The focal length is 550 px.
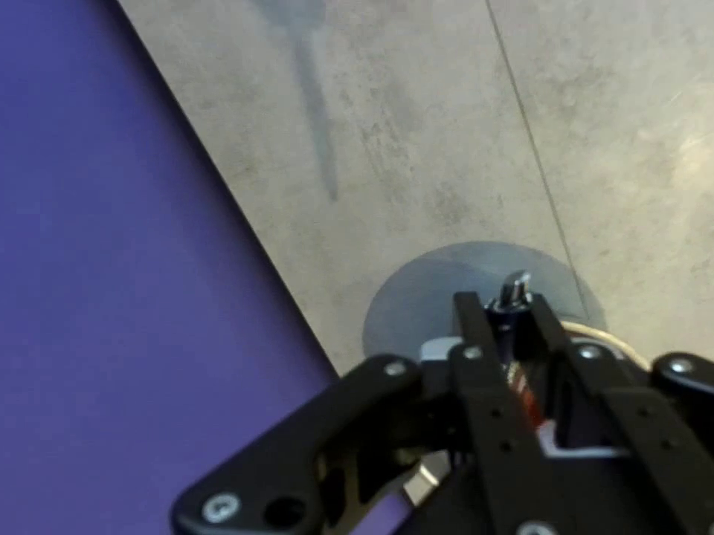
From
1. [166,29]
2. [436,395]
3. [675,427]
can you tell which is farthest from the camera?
[166,29]

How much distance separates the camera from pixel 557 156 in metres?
0.37

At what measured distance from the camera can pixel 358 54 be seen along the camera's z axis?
362 millimetres

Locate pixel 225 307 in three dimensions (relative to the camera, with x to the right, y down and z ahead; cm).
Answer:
(-10.0, 3.1, 42.8)

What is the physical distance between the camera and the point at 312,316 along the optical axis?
0.47 metres

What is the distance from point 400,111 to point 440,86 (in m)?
0.03

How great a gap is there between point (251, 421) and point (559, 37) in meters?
0.35

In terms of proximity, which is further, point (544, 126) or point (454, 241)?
point (454, 241)

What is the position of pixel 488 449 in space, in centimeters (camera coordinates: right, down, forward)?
(2.1, 3.0, 8.7)

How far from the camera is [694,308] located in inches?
15.85

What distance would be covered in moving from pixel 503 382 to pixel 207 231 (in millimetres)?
350

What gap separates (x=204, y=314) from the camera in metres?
0.42

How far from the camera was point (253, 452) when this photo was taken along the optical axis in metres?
0.10

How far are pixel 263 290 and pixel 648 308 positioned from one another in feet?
1.01

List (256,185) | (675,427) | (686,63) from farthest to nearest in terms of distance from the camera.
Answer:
(256,185), (686,63), (675,427)

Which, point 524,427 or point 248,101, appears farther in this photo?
point 248,101

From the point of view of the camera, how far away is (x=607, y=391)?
0.10 m

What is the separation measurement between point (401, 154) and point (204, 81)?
0.15 meters

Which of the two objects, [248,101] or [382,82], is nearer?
[382,82]

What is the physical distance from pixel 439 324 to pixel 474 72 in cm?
20.2

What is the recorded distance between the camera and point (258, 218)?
1.423 feet

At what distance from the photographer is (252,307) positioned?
1.455ft

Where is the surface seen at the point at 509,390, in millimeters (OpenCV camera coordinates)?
(30, 24, 104)
